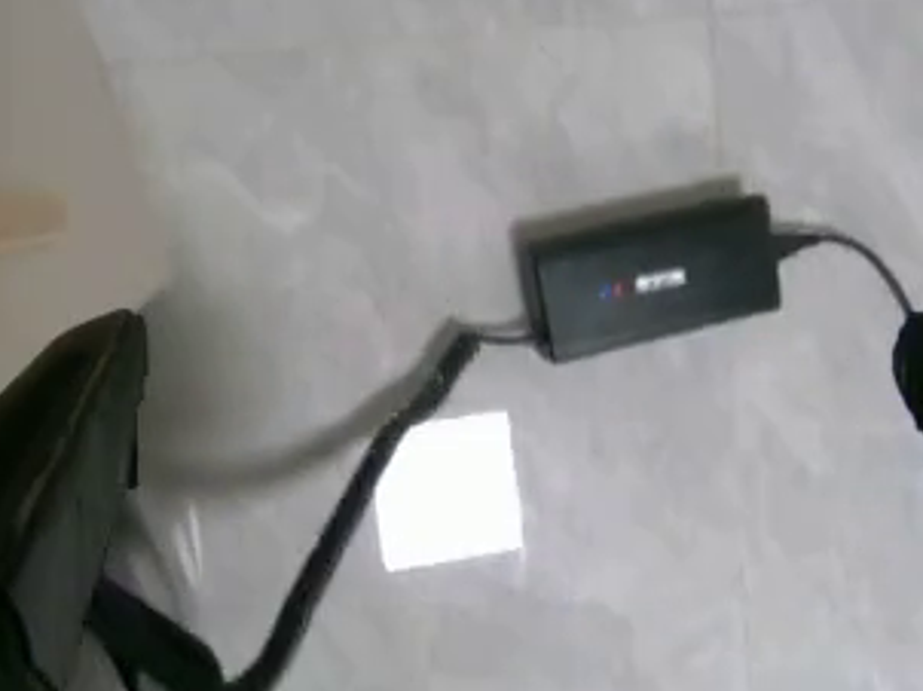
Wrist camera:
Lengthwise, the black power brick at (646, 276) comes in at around twenty-one centimetres.
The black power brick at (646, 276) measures ten centimetres across.
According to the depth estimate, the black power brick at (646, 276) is eighty-two centimetres from the camera.
